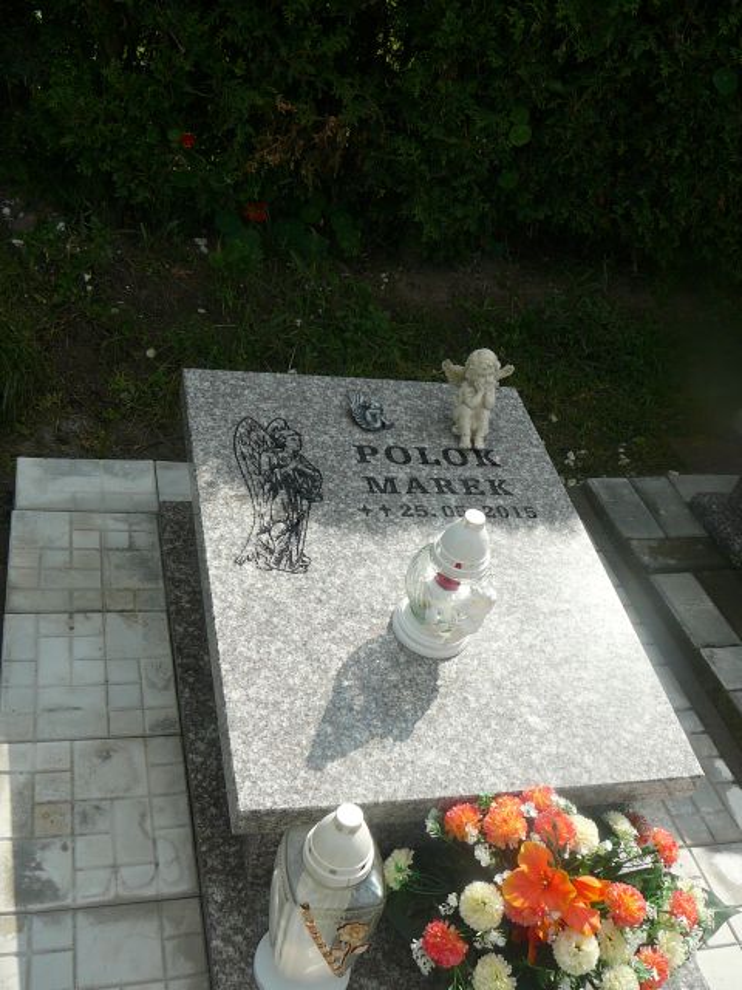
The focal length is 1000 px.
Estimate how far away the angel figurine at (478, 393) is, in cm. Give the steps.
Edge pixels: (477, 349), (477, 450)
Real span ≈ 17.4 cm
Apparent span = 450 − 349 = 101 px
Depth = focal length × real span ÷ apparent span = 1000 × 17.4 ÷ 101 = 172.3 cm
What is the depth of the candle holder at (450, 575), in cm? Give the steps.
Edge pixels: (477, 509), (426, 657)
Real span ≈ 21.0 cm
Apparent span = √((477 − 426)² + (657 − 509)²) = 157 px
Depth = focal length × real span ÷ apparent span = 1000 × 21.0 ÷ 157 = 133.8 cm
